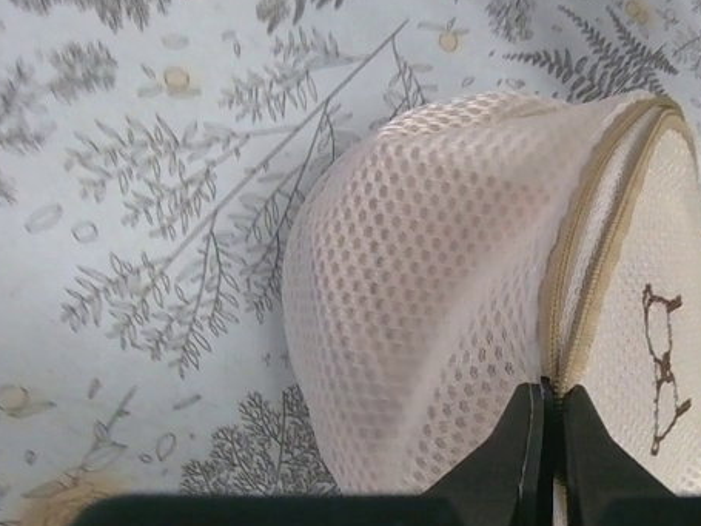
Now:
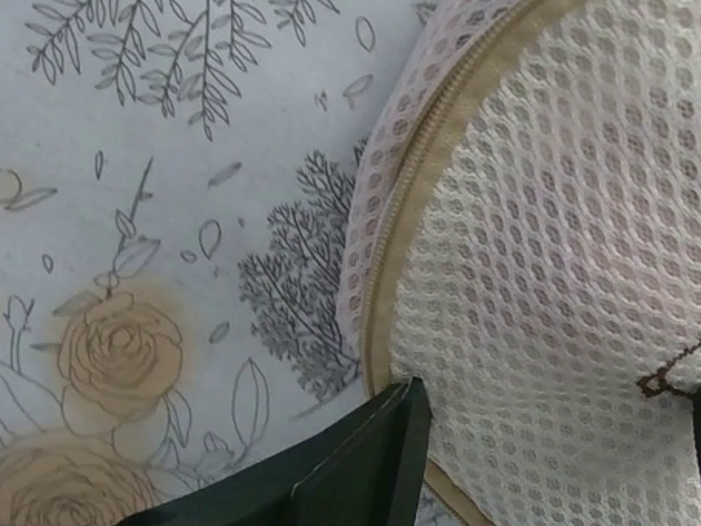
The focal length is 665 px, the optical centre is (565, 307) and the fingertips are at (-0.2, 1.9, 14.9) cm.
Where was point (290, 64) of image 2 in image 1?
[249, 334]
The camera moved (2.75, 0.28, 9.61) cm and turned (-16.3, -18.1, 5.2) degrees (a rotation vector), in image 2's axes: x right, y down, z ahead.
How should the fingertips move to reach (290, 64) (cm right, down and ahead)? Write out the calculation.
Match in image 1: (249, 334)
Lens distortion: small
Without the rotation = (249, 334) rotated by (16.3, 18.1, -5.2) degrees = (471, 164)
Shift in x = 471 - 290 = 181 px
Pixels from centre = 471 - 565 = -94 px
Depth = (focal length × move right - pixels from centre × move ahead) / shift = (665 × 2.75 - (-94) × 9.61) / 181 = (1828.75 - (-903.34)) / 181 = 2732.09 / 181 = 15.1 cm
Right of the camera = (x - centre x) × depth / focal length = (290 - 565) × 15.1 / 665 = -6.2 cm
Down from the camera = (y - centre y) × depth / focal length = (64 - 307) × 15.1 / 665 = -5.5 cm
From the fingertips = (right, down, depth) - fingertips = (-6.2, -5.5, 15.1) - (-0.2, 1.9, 14.9) = (-6.0, -7.4, 0.2) cm
Would the fingertips close on that exact spot? no
